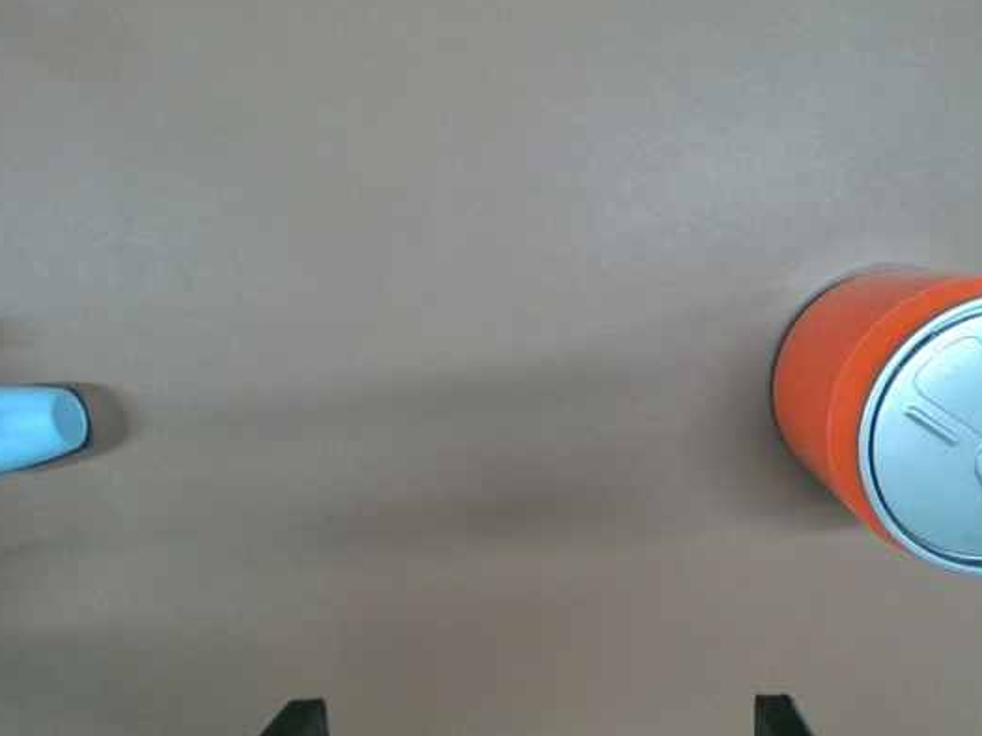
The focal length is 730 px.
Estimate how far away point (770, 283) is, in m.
0.59
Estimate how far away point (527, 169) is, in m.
0.57
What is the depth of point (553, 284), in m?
0.59
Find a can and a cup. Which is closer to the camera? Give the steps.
Can: at (969, 423), depth ≈ 40.1 cm
Cup: at (30, 428), depth ≈ 58.6 cm
Comparison: 40.1 < 58.6
Answer: can
